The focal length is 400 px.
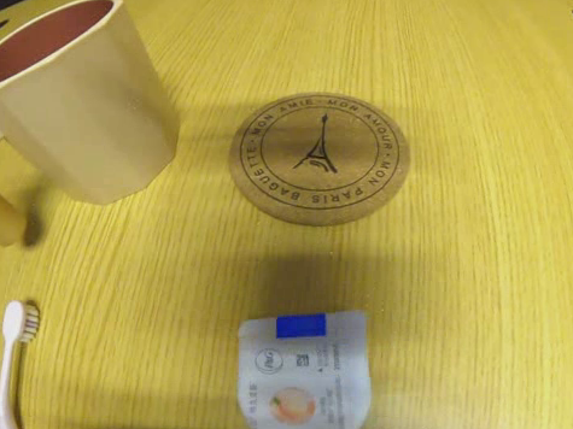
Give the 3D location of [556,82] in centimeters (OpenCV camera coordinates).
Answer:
(22.0, -13.9, 25.2)

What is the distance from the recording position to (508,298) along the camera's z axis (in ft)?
0.542

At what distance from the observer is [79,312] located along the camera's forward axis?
0.177 meters

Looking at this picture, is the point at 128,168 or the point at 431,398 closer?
the point at 431,398

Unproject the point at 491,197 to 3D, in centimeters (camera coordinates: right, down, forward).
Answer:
(11.3, -1.5, 19.5)

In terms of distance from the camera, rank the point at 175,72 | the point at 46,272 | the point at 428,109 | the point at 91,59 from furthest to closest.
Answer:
the point at 175,72
the point at 428,109
the point at 46,272
the point at 91,59

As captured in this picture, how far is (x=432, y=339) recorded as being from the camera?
6.23 inches

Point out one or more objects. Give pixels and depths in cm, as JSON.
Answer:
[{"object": "cup", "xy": [72, 97], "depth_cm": 13.9}, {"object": "toothbrush", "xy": [10, 427], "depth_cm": 13.6}, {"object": "wooden table", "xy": [550, 321], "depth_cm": 15.7}, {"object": "toothpaste", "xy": [303, 381], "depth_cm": 12.0}, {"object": "round coaster", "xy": [320, 159], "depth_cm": 21.3}]

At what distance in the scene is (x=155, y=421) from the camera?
0.478ft

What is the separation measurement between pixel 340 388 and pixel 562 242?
159mm

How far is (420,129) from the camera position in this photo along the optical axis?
0.731ft

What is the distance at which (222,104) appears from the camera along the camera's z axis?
0.243 metres

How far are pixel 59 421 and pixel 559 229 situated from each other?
0.975ft

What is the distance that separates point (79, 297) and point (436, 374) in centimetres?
18.4

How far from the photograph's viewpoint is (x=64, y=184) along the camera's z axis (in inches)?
7.57

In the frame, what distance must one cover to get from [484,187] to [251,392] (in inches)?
6.76

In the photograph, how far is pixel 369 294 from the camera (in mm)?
172

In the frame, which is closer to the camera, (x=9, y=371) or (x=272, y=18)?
(x=9, y=371)
